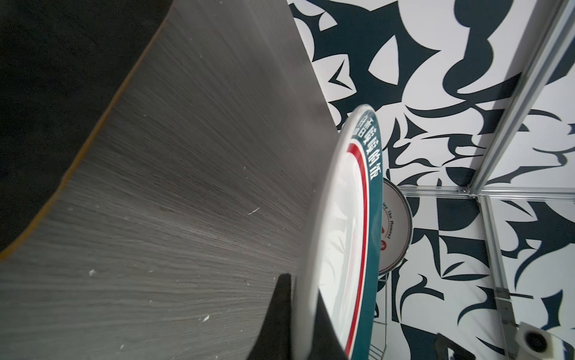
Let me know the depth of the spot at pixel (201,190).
7.9 in or so.
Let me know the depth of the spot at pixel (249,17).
10.4 in or so.
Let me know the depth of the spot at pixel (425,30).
15.2 in or so.
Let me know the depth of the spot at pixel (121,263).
5.7 in or so.
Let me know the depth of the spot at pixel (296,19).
16.1 in or so.
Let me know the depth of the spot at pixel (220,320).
8.7 in or so.
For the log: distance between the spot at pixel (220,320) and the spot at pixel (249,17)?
13.6 in or so.
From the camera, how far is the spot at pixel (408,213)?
About 14.8 in from the camera.
